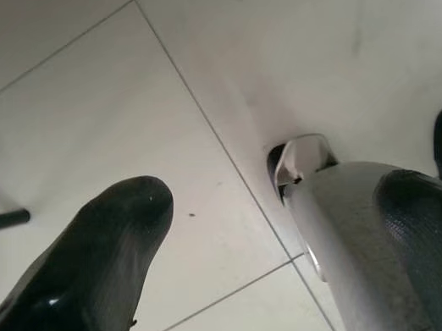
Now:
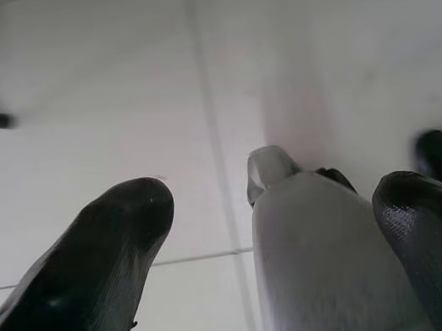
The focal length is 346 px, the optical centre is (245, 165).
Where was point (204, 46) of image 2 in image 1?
[190, 73]
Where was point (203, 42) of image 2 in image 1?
[188, 70]
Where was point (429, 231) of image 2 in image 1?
on the gripper
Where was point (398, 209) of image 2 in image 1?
on the gripper
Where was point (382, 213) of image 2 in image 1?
on the gripper
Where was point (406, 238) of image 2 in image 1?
on the gripper
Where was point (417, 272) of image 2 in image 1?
on the gripper
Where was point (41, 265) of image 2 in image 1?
on the gripper
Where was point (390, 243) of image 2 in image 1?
on the gripper
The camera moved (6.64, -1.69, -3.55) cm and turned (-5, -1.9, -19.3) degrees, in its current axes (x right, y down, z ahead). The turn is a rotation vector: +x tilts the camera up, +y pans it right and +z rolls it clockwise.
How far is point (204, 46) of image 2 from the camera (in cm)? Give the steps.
Same point in image 1: (190, 73)
Lens distortion: small
With the camera's turn undone = (190, 73) rotated by (5, 1.9, 19.3) degrees = (239, 29)
Disparity in x = 239 - 204 = 35 px
Pixels from centre = 239 - 245 = -6 px
Depth = (focal length · move right - pixels from centre · move ahead) / disparity = (346 · 6.64 - (-6) · (-3.55)) / 35 = (2297.44 - 21.3) / 35 = 2276.14 / 35 = 65.0 cm
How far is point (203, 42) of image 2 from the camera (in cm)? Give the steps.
Same point in image 1: (188, 70)
Lens distortion: small
With the camera's turn undone = (188, 70) rotated by (5, 1.9, 19.3) degrees = (239, 25)
Disparity in x = 239 - 203 = 36 px
Pixels from centre = 239 - 245 = -6 px
Depth = (focal length · move right - pixels from centre · move ahead) / disparity = (346 · 6.64 - (-6) · (-3.55)) / 36 = (2297.44 - 21.3) / 36 = 2276.14 / 36 = 63.2 cm
